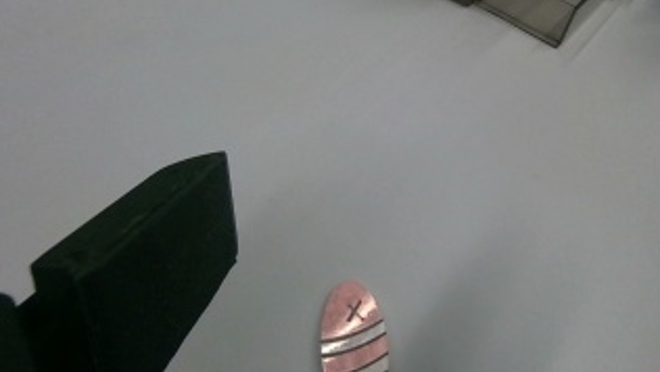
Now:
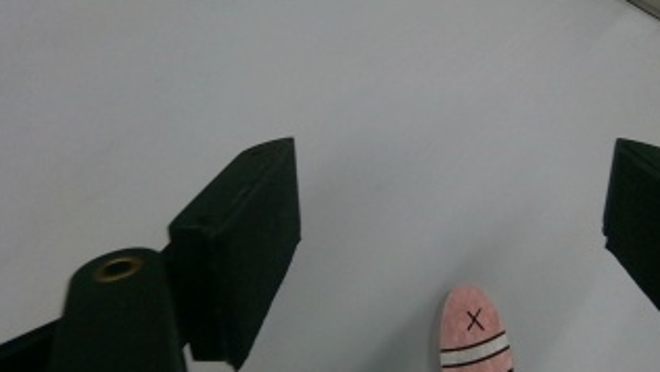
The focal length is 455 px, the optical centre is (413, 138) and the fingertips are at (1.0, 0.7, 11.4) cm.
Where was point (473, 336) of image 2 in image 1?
[353, 326]
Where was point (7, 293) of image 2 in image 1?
out of view
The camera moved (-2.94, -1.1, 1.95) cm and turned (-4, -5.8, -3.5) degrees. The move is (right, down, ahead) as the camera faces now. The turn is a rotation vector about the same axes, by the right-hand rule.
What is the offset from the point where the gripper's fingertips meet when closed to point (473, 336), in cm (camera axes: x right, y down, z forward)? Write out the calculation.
Same point in image 1: (353, 326)
Lens distortion: small
Corrected for the turn = (353, 326) rotated by (4, 5.8, 3.5) degrees = (390, 286)
Shift in x = 390 - 473 = -83 px
Pixels from centre = 390 - 413 = -23 px
Depth = (focal length * move right - pixels from centre * move ahead) / shift = (455 * (-2.94) - (-23) * 1.95) / (-83) = (-1337.7 - (-44.85)) / (-83) = -1292.85 / (-83) = 15.6 cm
Right of the camera = (x - centre x) * depth / focal length = (473 - 413) * 15.6 / 455 = 2.1 cm
Down from the camera = (y - centre y) * depth / focal length = (336 - 138) * 15.6 / 455 = 6.8 cm
From the fingertips = (right, down, depth) - fingertips = (2.1, 6.8, 15.6) - (1.0, 0.7, 11.4) = (1.1, 6.1, 4.2) cm
Between the fingers? no
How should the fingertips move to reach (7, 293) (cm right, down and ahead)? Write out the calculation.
Same point in image 1: out of view, so can't triangulate
Estimated depth: about 15.5 cm
Right of the camera: about -14.0 cm
Down from the camera: about 5.3 cm
From the fingertips = (right, down, depth) - fingertips = (-14.0, 5.3, 15.5) - (1.0, 0.7, 11.4) = (-15.0, 4.6, 4.1) cm
Between the fingers? no
